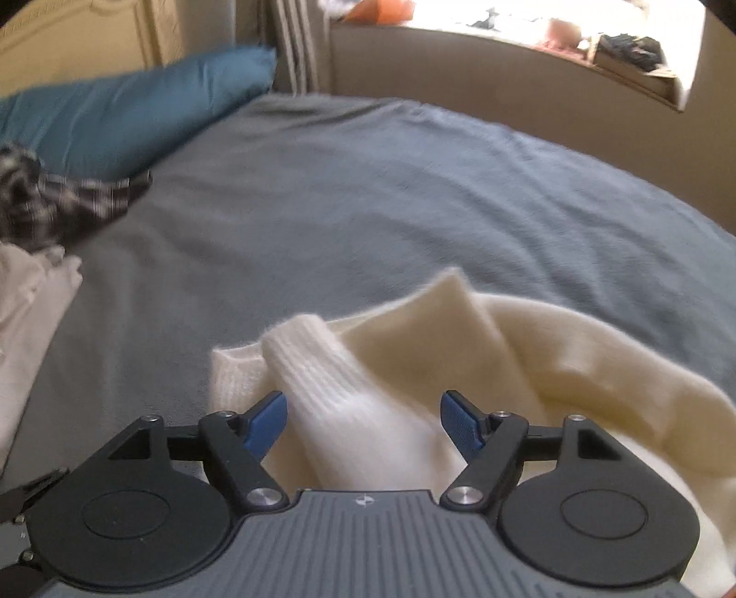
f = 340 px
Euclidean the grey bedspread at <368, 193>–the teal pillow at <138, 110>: 46.9 centimetres.
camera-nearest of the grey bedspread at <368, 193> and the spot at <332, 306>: The spot at <332, 306>.
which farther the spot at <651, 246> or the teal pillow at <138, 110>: The teal pillow at <138, 110>.
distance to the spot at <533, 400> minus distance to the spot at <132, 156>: -27.6 centimetres.
